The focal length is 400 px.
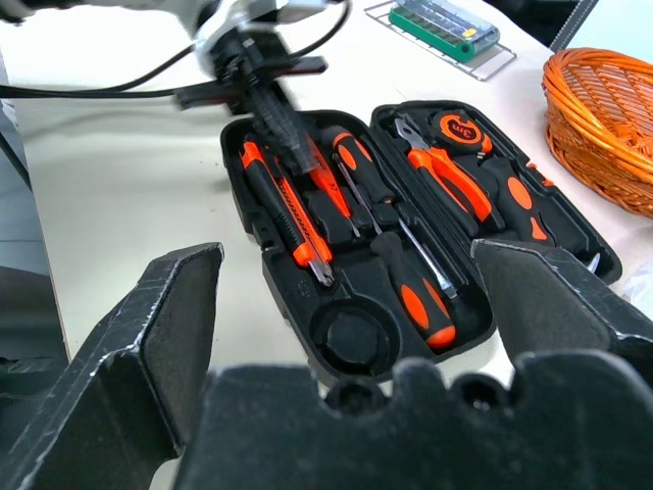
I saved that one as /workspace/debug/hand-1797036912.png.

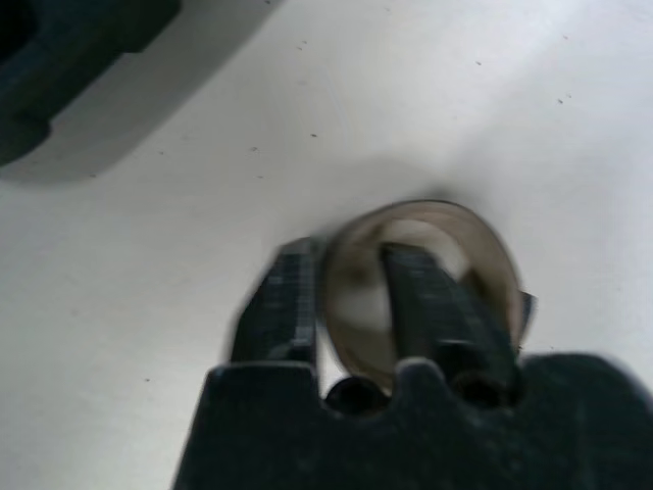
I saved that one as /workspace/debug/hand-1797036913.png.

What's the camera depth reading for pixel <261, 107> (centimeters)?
10.5
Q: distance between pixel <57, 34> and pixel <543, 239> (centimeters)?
12.7
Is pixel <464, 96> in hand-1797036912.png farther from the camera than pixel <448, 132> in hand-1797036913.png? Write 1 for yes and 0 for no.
1
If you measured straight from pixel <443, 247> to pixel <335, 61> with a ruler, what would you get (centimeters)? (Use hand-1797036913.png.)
6.0
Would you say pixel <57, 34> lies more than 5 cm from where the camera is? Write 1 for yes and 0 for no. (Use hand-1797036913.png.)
1
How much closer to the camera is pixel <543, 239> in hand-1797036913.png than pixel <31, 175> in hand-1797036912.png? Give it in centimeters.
18.4
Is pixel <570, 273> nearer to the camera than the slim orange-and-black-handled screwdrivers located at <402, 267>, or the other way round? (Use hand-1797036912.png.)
pixel <570, 273>
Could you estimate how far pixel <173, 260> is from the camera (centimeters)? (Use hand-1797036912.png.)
7.7
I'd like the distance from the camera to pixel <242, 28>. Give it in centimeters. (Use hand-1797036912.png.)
26.4
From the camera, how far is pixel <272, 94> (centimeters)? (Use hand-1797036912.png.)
30.3
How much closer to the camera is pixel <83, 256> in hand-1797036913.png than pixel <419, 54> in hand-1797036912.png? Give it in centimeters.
45.4
